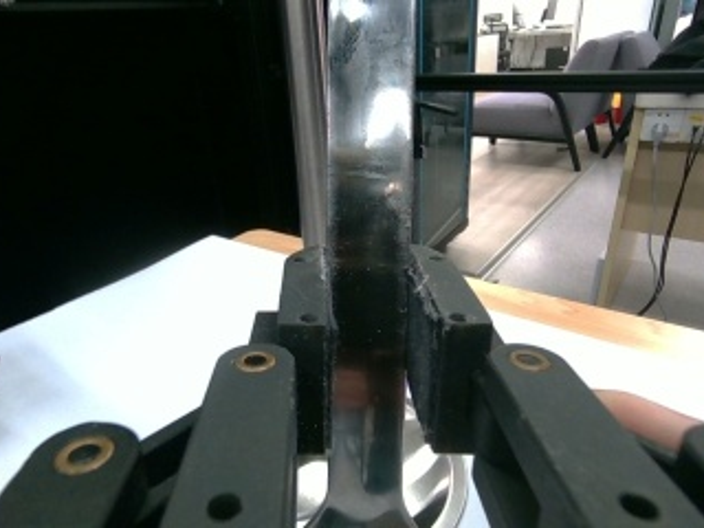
**Give me the depth of point (518, 249). No need to be exact. Say it as you would aloud.**
Two hundred thirty-three centimetres

**Which lies at the greater depth: point (573, 185) or point (113, 166)?**
Point (573, 185)

**Tell me by how much point (141, 95) is farther from the camera than point (276, 465). No need to be exact. Say it as you would aloud.**
One hundred nine centimetres

**I'd like the distance from the camera to point (469, 491). No need to be exact. Say it as you would aloud.**
Twenty-eight centimetres

**Depth of point (588, 229) from the viewer? No need to be exact. Say it as you would aloud.**
Two hundred forty-eight centimetres

**How distant is point (276, 465) from point (588, 229)? No need to be exact. Say it as you would aloud.**
Two hundred seventy-one centimetres

